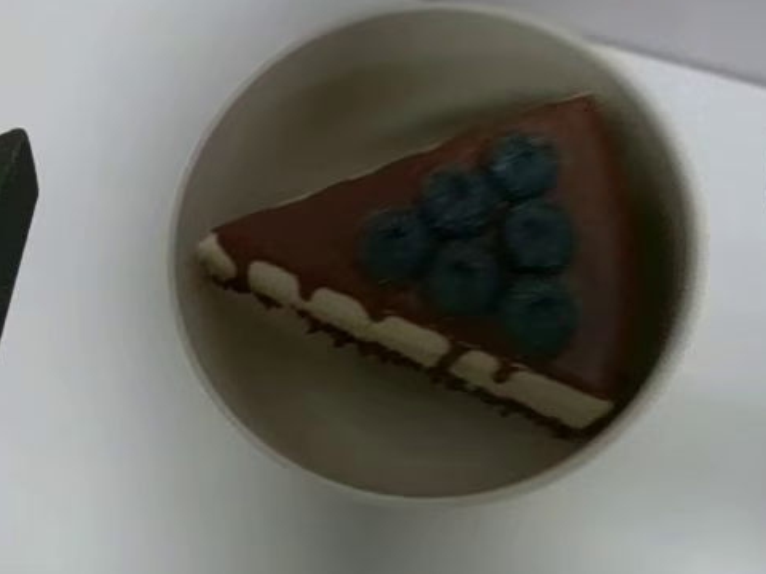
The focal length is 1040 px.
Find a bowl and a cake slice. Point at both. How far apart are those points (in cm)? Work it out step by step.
Bowl: at (418, 70), depth ≈ 29.4 cm
Cake slice: at (454, 259), depth ≈ 26.2 cm
Gap across the image ≈ 5.2 cm
Depth gap = 29.4 - 26.2 = 3.2 cm
Total distance = √(gap across the image² + depth gap²) = √(5.2² + 3.2²) = 6.1 cm
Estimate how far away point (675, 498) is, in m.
0.266
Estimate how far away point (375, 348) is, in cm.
28.4
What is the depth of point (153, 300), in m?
0.313
